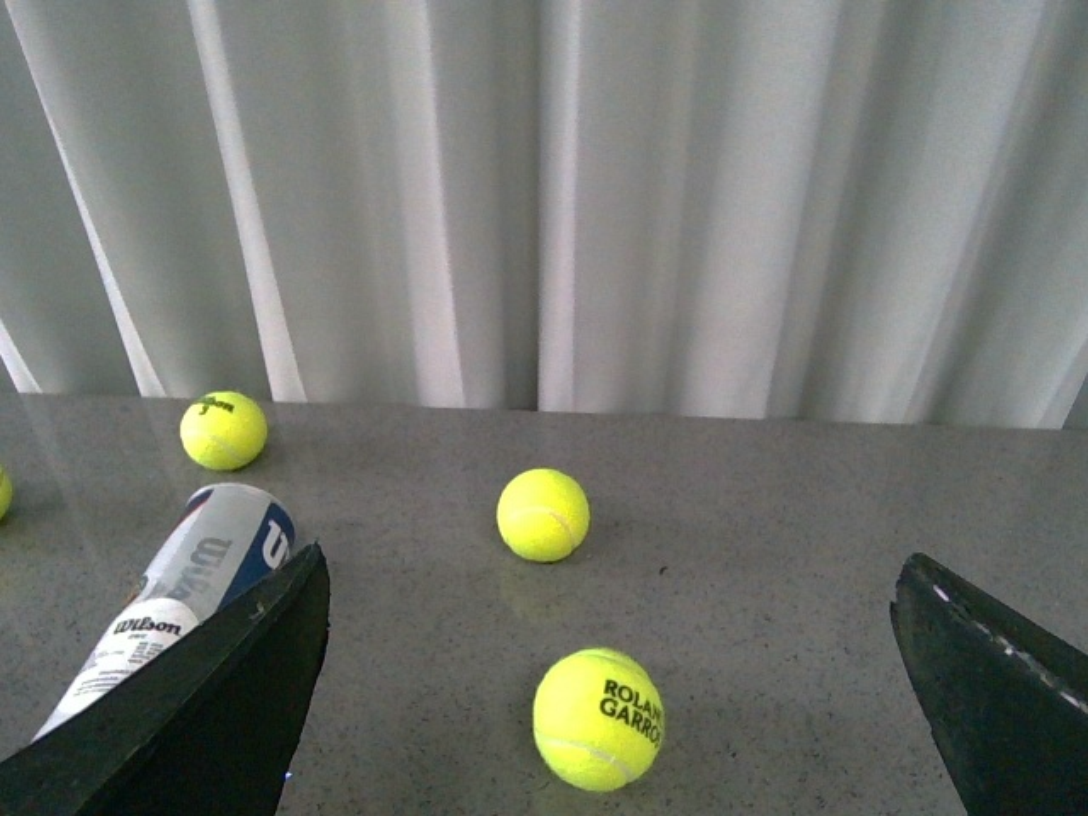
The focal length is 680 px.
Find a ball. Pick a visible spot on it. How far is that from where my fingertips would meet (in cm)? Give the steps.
Where the fingertips would meet: at (597, 568), depth ≈ 10.0 cm
Ball: at (599, 714), depth ≈ 33.3 cm
Ahead = object depth - fingertip depth = 33.3 - 10.0 = 23.3 cm
Right of the fingertips ≈ 1.9 cm
Down from the fingertips ≈ 12.5 cm
Total distance = √(ahead² + right² + down²) = √(23.3² + 1.9² + 12.5²) = 26.5 cm
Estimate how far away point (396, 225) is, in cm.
64.1
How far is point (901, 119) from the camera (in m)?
0.578
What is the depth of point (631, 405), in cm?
73.2
